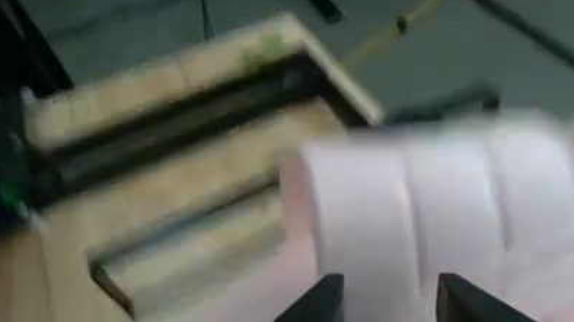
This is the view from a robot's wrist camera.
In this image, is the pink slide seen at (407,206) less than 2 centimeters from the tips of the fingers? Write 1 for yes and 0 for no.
0

